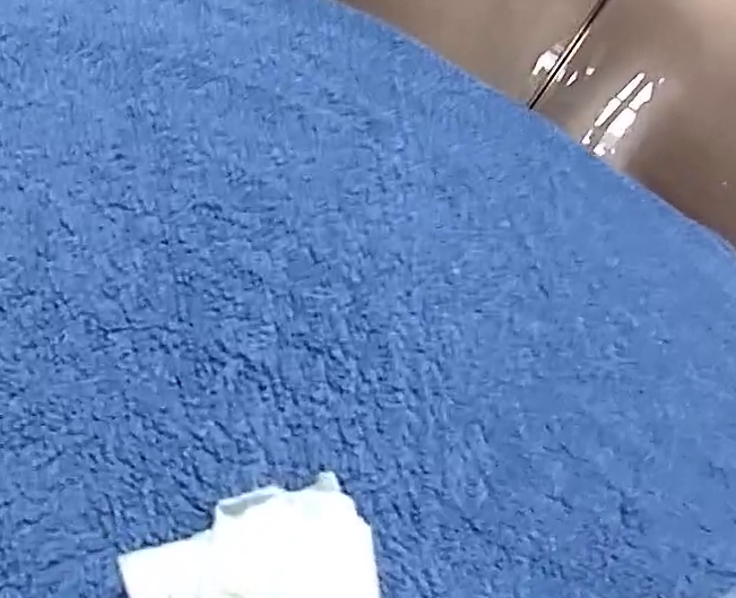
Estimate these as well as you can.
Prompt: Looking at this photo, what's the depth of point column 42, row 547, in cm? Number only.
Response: 12.9

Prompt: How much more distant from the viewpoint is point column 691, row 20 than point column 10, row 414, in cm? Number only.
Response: 79.2

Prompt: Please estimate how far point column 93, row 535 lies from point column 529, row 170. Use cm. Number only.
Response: 30.6

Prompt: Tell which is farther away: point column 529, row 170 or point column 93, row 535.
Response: point column 529, row 170

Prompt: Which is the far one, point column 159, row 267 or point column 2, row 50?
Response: point column 2, row 50

